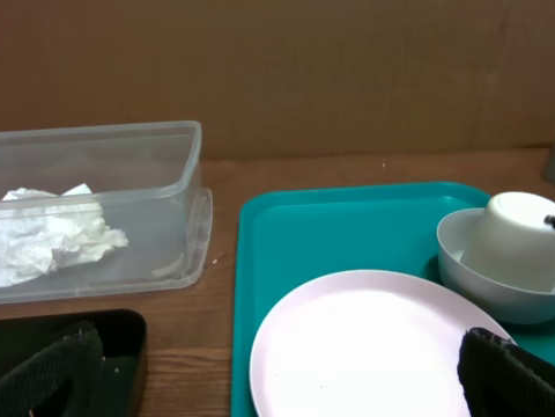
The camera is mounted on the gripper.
Compared with the jaws, the bowl near (x=518, y=306) is off to the right.
With the gripper as reference, the teal tray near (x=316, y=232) sits to the right.
Measured along the approach axis, the fingertips are short of the teal tray by 29.8 cm.
Measured along the approach axis, the fingertips are short of the bowl near (x=518, y=306) by 14.8 cm.
